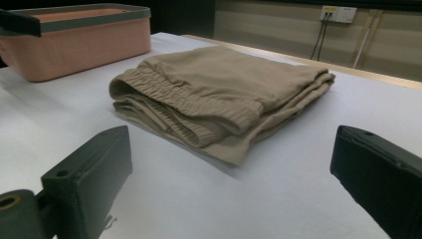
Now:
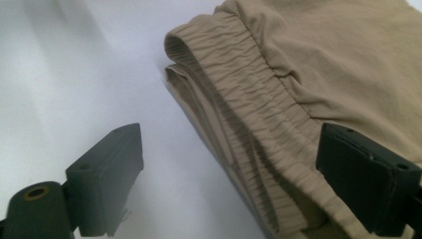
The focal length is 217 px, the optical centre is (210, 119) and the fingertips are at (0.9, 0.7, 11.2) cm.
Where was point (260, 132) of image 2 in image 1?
[173, 105]
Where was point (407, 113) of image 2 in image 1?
[252, 85]
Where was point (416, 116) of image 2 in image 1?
[258, 86]
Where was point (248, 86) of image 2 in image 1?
[161, 90]
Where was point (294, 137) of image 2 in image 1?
[195, 104]
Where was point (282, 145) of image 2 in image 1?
[188, 107]
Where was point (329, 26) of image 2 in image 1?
[201, 66]
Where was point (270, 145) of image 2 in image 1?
[181, 108]
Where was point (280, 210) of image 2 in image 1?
[195, 130]
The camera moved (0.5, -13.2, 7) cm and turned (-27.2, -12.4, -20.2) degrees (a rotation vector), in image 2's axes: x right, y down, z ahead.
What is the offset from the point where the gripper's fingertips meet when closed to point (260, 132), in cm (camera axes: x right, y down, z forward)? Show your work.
In image 1: (173, 105)
Lens distortion: small
With the camera's turn undone = (173, 105) rotated by (27.2, 12.4, 20.2) degrees = (247, -14)
Disparity in y = -14 - 132 = -146 px
Pixels from centre = -14 - 119 = -133 px
Depth = (focal length · move down - pixels from centre · move ahead) / disparity = (217 · (-13.2) - (-133) · 7) / (-146) = (-2864.4 - (-931)) / (-146) = -1933.4 / (-146) = 13.2 cm
Right of the camera = (x - centre x) · depth / focal length = (260 - 210) · 13.2 / 217 = 3.0 cm
Down from the camera = (y - centre y) · depth / focal length = (132 - 119) · 13.2 / 217 = 0.8 cm
Offset = (right, down, depth) - fingertips = (3.0, 0.8, 13.2) - (0.9, 0.7, 11.2) = (2.1, 0.1, 2.0) cm
Between the fingers? no
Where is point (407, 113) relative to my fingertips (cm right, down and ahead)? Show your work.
In image 1: (252, 85)
Lens distortion: small
With the camera's turn undone = (252, 85) rotated by (27.2, 12.4, 20.2) degrees = (352, -12)
Disparity in y = -12 - 113 = -125 px
Pixels from centre = -12 - 119 = -131 px
Depth = (focal length · move down - pixels from centre · move ahead) / disparity = (217 · (-13.2) - (-131) · 7) / (-125) = (-2864.4 - (-917)) / (-125) = -1947.4 / (-125) = 15.6 cm
Right of the camera = (x - centre x) · depth / focal length = (407 - 210) · 15.6 / 217 = 14.2 cm
Down from the camera = (y - centre y) · depth / focal length = (113 - 119) · 15.6 / 217 = -0.4 cm
Offset = (right, down, depth) - fingertips = (14.2, -0.4, 15.6) - (0.9, 0.7, 11.2) = (13.3, -1.1, 4.4) cm
Between the fingers? no
